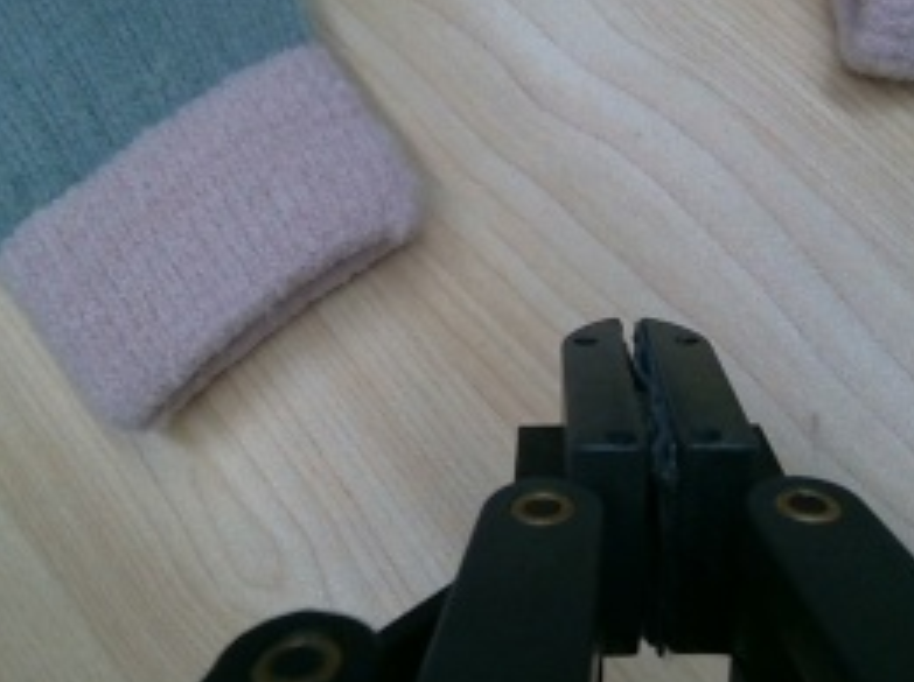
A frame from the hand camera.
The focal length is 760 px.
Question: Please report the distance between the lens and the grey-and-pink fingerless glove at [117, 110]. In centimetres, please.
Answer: ~16.9 cm

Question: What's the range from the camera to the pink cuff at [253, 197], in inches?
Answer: ~6.2 in

